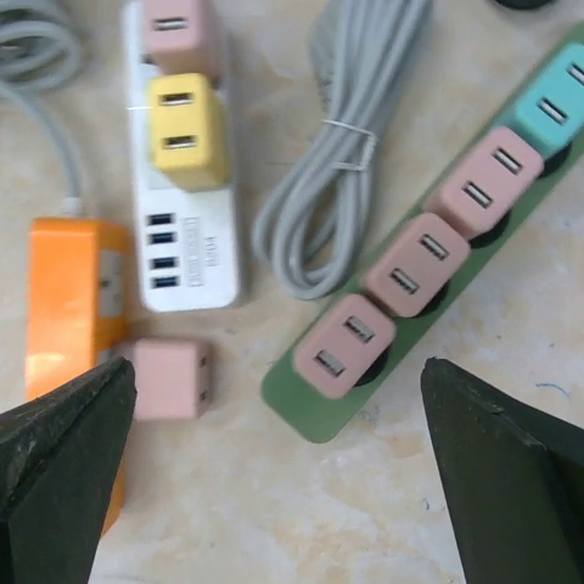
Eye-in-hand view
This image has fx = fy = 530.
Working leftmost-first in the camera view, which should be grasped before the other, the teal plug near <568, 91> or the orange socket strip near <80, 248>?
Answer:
The orange socket strip.
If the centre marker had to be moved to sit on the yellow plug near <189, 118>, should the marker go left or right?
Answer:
Left.
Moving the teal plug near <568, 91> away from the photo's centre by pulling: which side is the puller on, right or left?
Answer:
Right.
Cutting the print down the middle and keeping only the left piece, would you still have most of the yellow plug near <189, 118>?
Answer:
Yes.
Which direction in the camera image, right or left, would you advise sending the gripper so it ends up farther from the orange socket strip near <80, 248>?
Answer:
Right.
